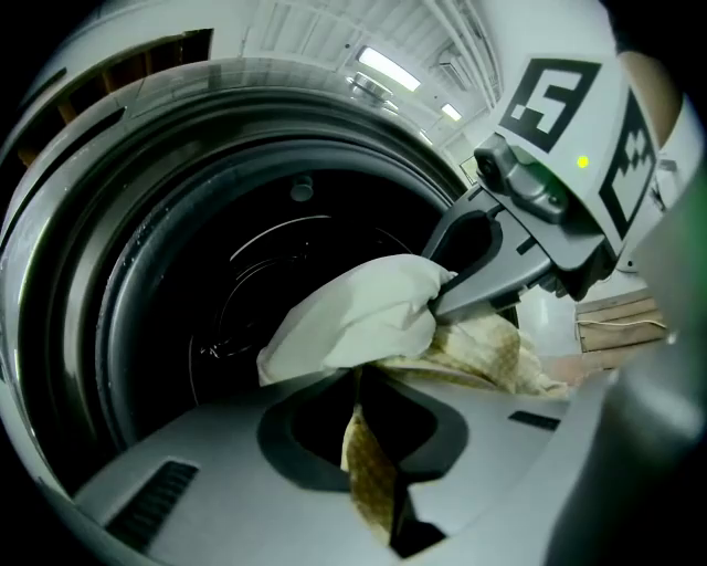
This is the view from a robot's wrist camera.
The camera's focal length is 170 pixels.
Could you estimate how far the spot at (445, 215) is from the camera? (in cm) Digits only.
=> 13.0
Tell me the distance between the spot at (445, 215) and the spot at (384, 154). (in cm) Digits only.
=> 7.6
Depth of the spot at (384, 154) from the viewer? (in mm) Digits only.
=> 122
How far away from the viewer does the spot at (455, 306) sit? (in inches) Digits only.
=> 3.8
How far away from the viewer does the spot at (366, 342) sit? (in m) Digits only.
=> 0.109
